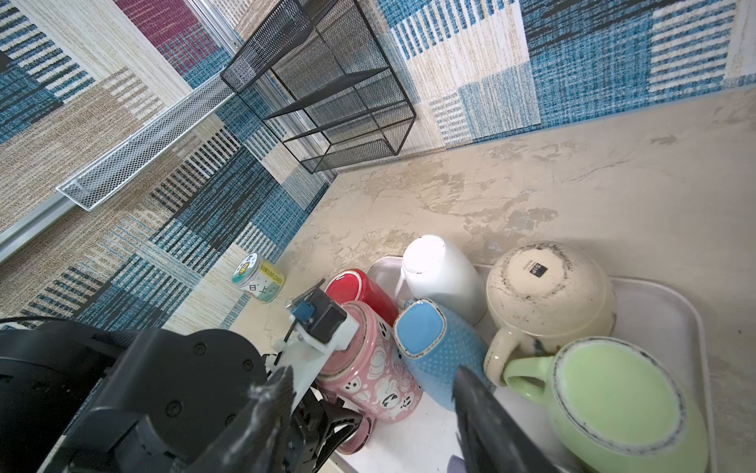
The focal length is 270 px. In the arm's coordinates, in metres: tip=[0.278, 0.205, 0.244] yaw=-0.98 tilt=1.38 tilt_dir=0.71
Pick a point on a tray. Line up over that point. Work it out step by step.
Tray: pixel (659, 307)
Going straight down, the gripper lands: below the picture
Offset right in the picture ≈ 0.166 m
Offset up in the picture ≈ 0.108 m
Picture right, in the arm's axes = (cos(yaw), sin(yaw)) = (cos(-0.98), sin(-0.98)) = (0.557, -0.830)
Picture up, in the arm's axes = (-sin(yaw), cos(yaw)) = (0.830, 0.557)
Move = offset right * picture right + offset up * picture up = 0.166 * (0.557, -0.830) + 0.108 * (0.830, 0.557) = (0.182, -0.078) m
Goal = tip + move = (0.278, 0.205) + (0.182, -0.078) = (0.460, 0.127) m
Distance to move = sqrt(0.182^2 + (-0.078)^2) = 0.198 m
Lined up before the move (within 0.02 m)? 0.198 >= 0.02, so no
